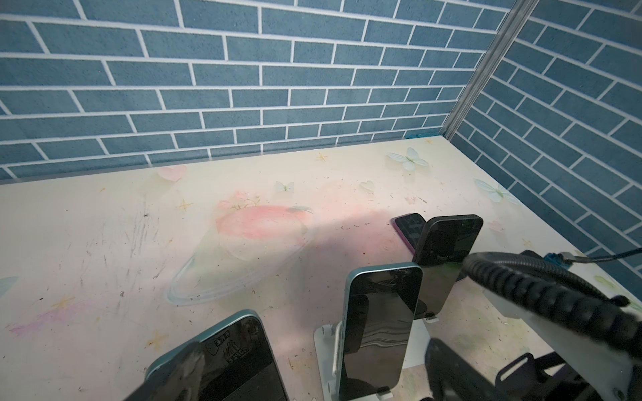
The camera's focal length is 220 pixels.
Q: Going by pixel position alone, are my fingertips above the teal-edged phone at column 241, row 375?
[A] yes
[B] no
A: [A] yes
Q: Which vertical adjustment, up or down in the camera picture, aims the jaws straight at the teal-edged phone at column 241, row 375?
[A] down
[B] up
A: [A] down
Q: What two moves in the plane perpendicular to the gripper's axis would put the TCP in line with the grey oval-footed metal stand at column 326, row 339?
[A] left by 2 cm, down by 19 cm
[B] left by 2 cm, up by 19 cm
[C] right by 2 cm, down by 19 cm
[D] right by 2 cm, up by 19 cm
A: [C] right by 2 cm, down by 19 cm
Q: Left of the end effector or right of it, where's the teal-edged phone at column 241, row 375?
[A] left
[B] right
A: [A] left
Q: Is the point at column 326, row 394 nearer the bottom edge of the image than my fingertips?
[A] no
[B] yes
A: [B] yes
